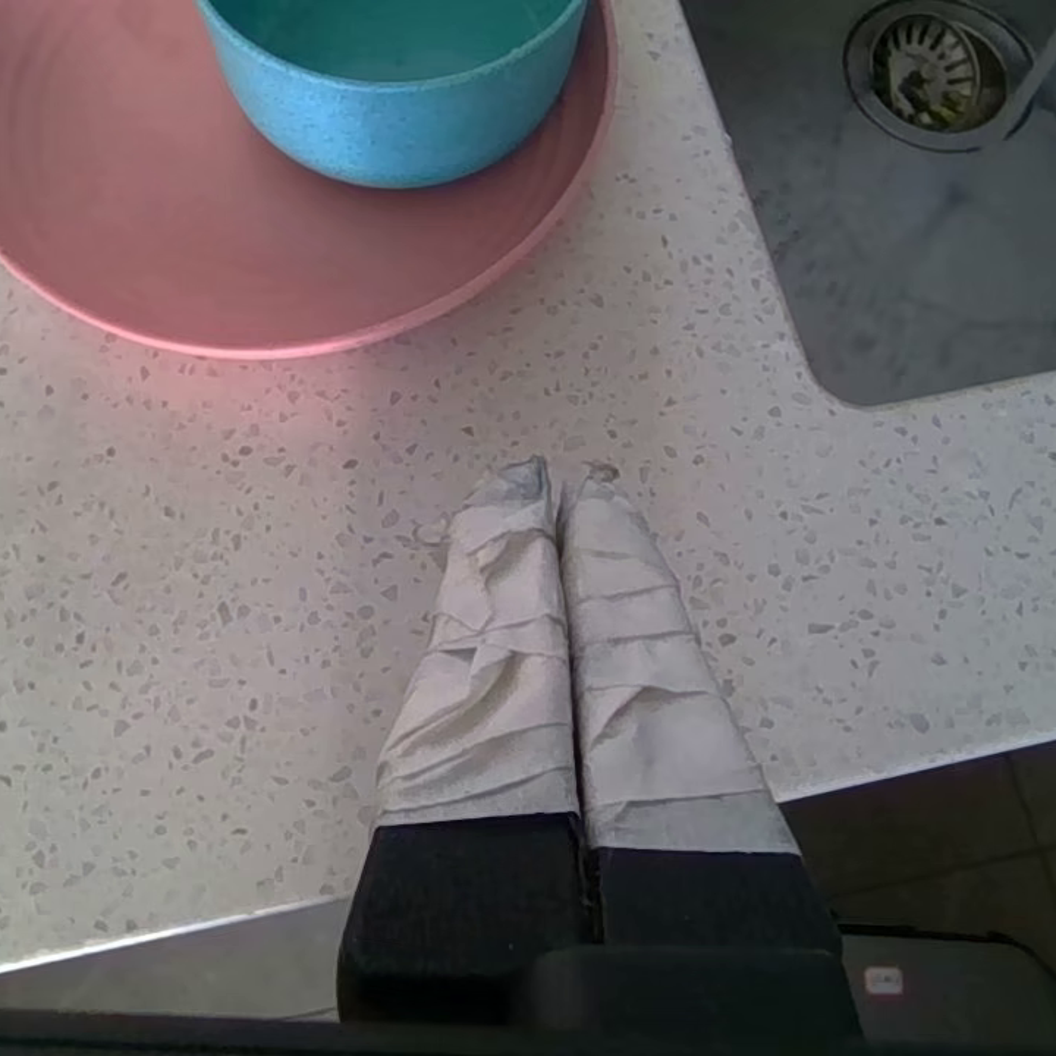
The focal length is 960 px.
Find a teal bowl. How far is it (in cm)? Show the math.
Pixel: (395, 90)
Opposite edges: (233, 93), (558, 93)
Size in the image = 558 - 233 = 325 px
Real size ≈ 9.4 cm
Distance = focal length * real size / size in the image = 960 * 9.4 / 325 = 27.8 cm
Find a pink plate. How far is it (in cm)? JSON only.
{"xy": [232, 258], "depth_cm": 28.8}
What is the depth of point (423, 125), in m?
0.27
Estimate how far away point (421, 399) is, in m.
0.29
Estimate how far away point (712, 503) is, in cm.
27.9
